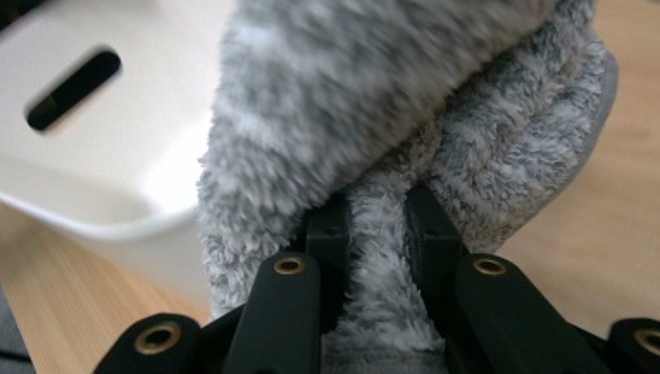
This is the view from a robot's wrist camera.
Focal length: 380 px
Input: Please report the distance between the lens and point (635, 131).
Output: 22.6cm
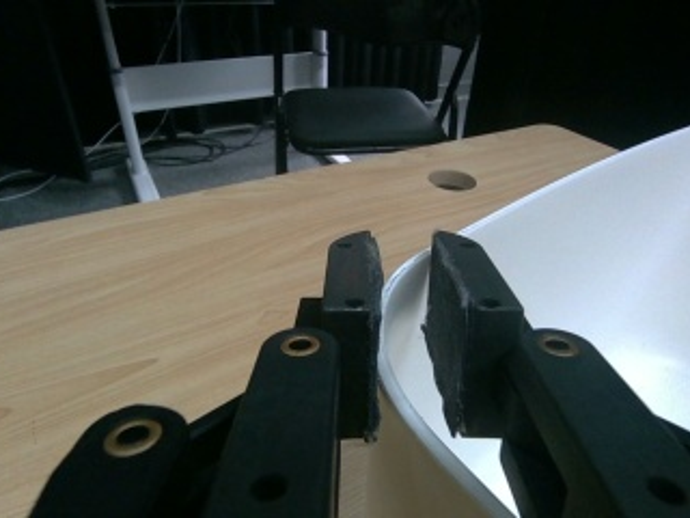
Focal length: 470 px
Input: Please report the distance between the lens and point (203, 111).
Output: 206.2cm
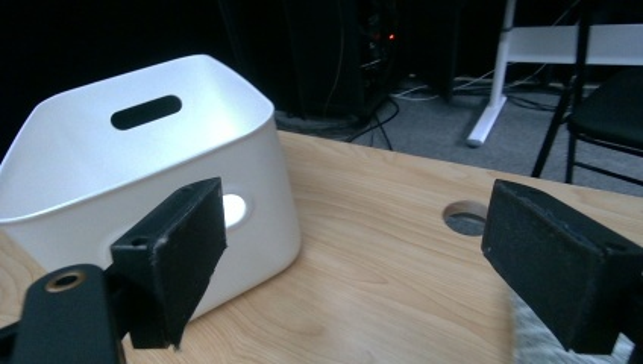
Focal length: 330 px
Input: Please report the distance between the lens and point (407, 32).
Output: 185.0cm
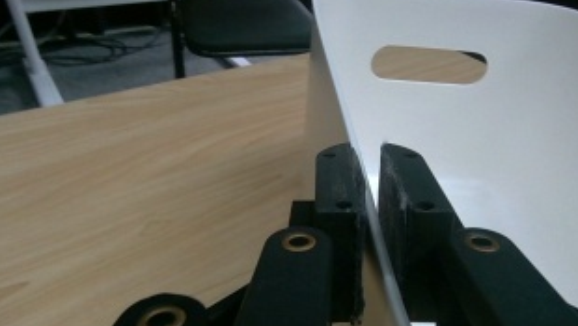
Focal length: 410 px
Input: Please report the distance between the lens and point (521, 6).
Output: 26.4cm
